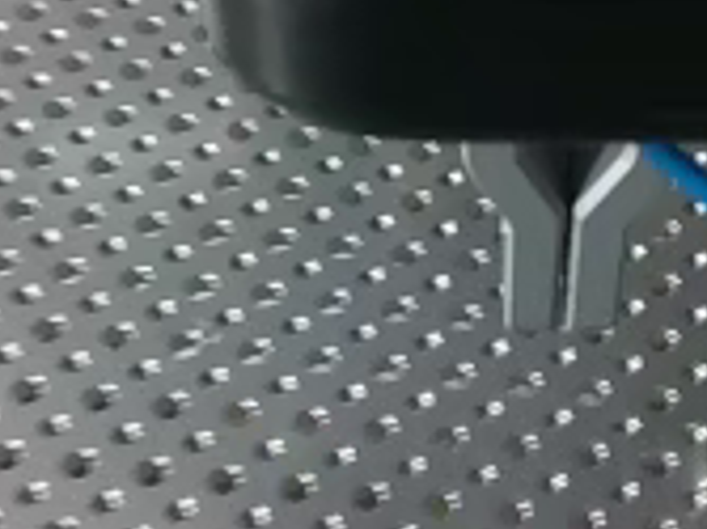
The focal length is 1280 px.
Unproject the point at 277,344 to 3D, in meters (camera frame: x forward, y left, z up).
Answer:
(0.382, 0.022, -0.024)

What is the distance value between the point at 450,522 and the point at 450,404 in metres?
0.035

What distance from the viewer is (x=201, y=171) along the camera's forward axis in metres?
0.415

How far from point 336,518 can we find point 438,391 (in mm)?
48

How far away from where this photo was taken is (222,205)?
16.07 inches

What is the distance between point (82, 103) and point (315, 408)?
0.445 ft

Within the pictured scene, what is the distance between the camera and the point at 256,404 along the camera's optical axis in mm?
372

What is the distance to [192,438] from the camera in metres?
0.366

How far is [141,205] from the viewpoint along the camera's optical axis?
409mm

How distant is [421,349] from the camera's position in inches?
14.99

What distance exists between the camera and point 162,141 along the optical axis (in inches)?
16.58

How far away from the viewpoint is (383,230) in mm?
407

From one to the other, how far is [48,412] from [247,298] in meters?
0.065

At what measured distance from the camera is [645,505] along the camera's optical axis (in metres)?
0.354

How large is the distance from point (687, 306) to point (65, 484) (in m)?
0.188

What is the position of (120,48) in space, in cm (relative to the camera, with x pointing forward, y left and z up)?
(44.4, 7.9, 7.3)

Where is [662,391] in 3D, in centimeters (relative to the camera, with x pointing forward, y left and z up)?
(37.3, -9.1, -3.8)

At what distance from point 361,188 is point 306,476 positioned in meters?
0.099
